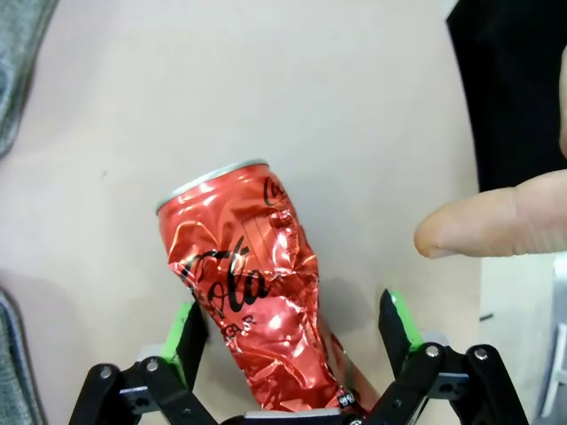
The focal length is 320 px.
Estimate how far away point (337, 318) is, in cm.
15.1
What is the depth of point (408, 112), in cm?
16.3
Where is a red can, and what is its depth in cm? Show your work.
Position in the image: (233, 235)
Endpoints: (217, 324), (318, 279)
Size in pixels = sqrt((318 - 217)**2 + (324 - 279)**2) = 111 px
Physical size ~ 3.9 cm
Depth = focal length * physical size / size in pixels = 320 * 3.9 / 111 = 11.2 cm
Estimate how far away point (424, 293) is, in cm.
15.3
